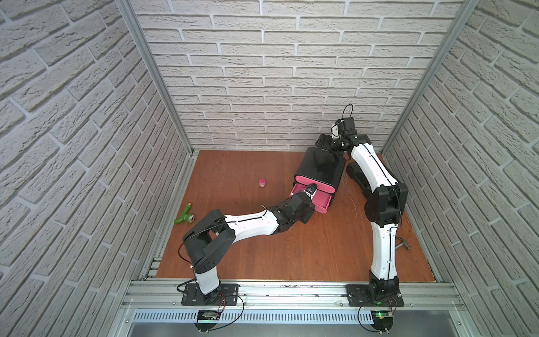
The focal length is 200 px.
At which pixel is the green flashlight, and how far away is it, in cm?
(185, 215), 93.0 cm
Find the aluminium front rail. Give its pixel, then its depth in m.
(256, 296), 0.767 m
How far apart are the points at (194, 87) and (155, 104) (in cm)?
18.9
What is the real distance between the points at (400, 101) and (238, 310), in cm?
117.0
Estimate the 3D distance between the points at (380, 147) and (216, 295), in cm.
115.7
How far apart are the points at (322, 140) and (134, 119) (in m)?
0.758
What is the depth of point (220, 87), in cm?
96.6
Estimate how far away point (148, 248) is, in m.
0.892
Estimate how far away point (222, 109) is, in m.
1.057
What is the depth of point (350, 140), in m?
0.707
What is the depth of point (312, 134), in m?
1.187
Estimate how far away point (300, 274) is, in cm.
80.7
